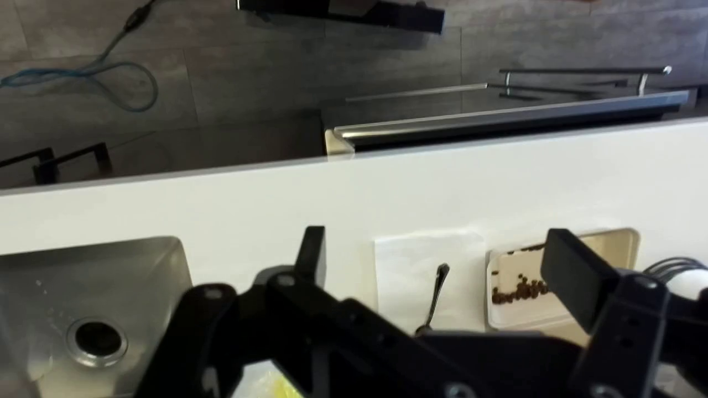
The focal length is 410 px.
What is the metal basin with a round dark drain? A sink
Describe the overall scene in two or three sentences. A white counter is seen from above, with a metal sink on the left and a shallow tray holding small brown pieces on the right. A spoon lies near a white sheet between them, and black gripper parts fill the lower part of the view. Beyond the counter there is a grey floor with a blue cable on it.
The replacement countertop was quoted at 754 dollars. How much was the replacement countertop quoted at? 754 dollars
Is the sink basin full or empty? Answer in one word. Empty
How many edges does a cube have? 12 edges
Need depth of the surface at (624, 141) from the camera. ~0.606 metres
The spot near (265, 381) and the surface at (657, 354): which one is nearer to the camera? the surface at (657, 354)
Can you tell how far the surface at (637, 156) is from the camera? ~0.615 metres
